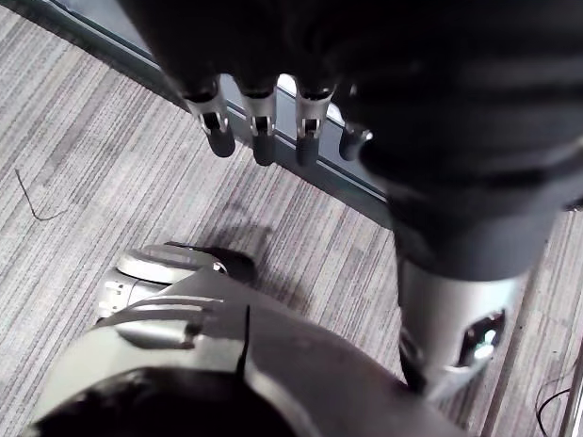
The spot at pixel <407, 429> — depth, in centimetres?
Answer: Approx. 8.1 centimetres
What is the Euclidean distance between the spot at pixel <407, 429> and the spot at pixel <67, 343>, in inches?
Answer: Approx. 24.2 inches
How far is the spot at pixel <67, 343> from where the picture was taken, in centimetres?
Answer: Approx. 49.7 centimetres
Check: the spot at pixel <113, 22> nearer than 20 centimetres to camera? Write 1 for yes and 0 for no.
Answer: 0
